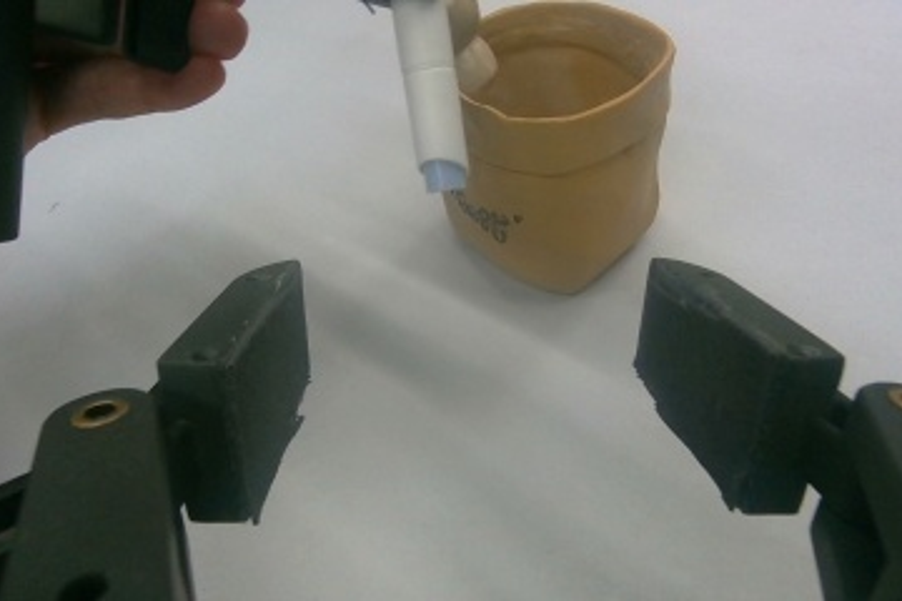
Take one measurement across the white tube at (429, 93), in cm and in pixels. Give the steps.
Real span ≈ 1.2 cm
Endpoints: (407, 97), (457, 90)
Span in pixels = √((457 - 407)² + (97 - 90)²) = 50 px
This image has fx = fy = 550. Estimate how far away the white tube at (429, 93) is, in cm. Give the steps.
Depth = focal length · real span / span in pixels = 550 · 1.2 / 50 = 13.2 cm
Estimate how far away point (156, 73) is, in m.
0.154
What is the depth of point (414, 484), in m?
0.172
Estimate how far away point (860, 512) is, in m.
0.065
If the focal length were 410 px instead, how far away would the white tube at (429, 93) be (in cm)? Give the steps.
Depth = focal length · real span / span in pixels = 410 · 1.2 / 50 = 9.8 cm
